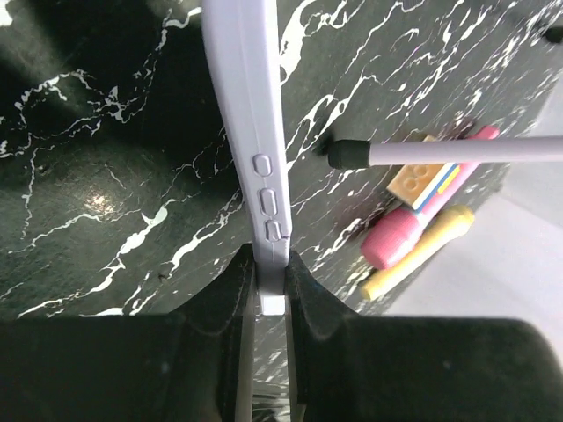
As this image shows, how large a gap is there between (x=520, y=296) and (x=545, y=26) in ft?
2.104

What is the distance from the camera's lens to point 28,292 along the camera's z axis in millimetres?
138

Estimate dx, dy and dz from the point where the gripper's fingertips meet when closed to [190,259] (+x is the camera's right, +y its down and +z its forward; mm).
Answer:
(-46, 8, 47)

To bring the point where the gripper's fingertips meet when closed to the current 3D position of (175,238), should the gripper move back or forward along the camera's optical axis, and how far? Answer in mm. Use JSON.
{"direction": "forward", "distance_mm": 28}

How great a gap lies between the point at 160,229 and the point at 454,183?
0.333 m

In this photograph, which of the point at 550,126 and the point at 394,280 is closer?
the point at 394,280

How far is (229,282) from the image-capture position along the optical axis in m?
0.101

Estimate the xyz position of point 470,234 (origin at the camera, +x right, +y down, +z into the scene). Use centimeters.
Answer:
(50.8, 5.3, 88.9)

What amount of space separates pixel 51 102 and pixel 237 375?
96mm

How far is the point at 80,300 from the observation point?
0.158 m

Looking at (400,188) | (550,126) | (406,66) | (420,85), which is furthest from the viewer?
(550,126)

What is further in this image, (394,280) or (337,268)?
(394,280)

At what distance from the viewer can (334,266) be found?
0.372 meters

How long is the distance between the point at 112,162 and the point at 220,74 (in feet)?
0.278

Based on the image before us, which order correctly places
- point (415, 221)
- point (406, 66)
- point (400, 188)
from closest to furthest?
point (406, 66) < point (400, 188) < point (415, 221)

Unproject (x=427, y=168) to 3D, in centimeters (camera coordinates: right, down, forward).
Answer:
(14.3, -4.3, 32.0)

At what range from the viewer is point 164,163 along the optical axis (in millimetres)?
145

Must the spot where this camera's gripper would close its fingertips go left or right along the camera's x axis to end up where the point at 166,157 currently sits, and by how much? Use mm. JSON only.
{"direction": "left", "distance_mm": 44}

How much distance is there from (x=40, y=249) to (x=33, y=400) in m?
0.121

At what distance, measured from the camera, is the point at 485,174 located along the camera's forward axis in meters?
0.646

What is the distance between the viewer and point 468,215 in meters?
0.547

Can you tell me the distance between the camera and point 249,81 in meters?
0.063

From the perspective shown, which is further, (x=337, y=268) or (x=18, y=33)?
(x=337, y=268)

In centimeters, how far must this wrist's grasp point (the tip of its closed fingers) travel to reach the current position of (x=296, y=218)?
10.4

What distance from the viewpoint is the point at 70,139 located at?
11.4 centimetres

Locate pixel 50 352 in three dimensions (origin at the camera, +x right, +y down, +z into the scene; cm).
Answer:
(-2.1, 1.3, 3.2)
